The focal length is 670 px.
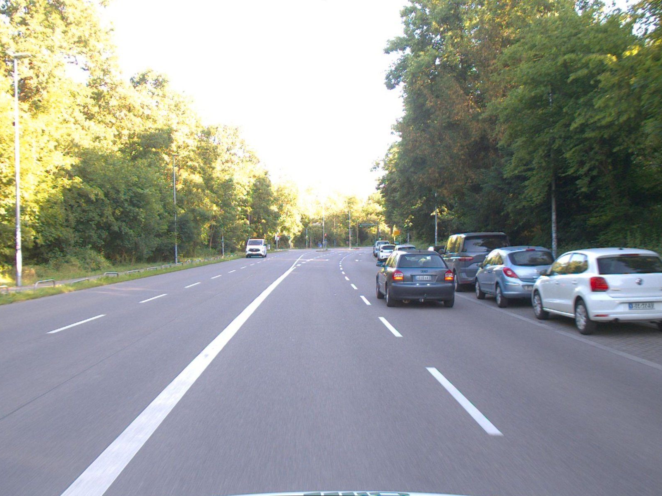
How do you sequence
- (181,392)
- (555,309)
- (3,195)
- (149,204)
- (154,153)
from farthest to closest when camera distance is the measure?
(154,153) → (149,204) → (3,195) → (555,309) → (181,392)

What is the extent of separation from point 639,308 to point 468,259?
1074 centimetres

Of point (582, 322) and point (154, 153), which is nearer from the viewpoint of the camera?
point (582, 322)

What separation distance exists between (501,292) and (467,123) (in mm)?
17546

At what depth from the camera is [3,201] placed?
2793 cm

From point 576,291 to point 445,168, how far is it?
2220cm

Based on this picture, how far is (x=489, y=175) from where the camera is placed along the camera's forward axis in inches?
1153

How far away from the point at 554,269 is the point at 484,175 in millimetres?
15924

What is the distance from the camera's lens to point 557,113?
2286 centimetres

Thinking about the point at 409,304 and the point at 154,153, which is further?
the point at 154,153

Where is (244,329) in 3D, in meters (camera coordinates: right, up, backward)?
(-1.57, -1.41, -12.12)

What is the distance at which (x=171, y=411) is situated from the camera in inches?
242

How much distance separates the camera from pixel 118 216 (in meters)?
41.7

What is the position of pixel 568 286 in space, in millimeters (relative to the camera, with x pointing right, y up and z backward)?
(4507, -694, -12737)

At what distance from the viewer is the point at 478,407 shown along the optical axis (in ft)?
21.4

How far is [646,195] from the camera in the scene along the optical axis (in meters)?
26.3

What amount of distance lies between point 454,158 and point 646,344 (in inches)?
966

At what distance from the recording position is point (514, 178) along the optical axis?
88.4 feet

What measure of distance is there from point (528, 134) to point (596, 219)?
151 inches

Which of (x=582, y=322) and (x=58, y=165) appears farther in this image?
(x=58, y=165)

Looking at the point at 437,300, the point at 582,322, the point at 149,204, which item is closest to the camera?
the point at 582,322

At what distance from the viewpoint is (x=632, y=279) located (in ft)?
37.8

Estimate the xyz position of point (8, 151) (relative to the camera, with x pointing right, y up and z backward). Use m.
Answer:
(-12.79, 3.66, -26.29)
